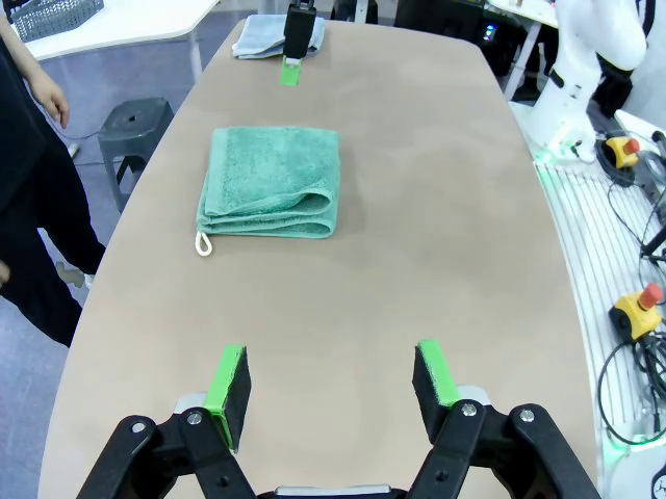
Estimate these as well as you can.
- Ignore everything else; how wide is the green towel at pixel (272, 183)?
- Approximately 17 centimeters.
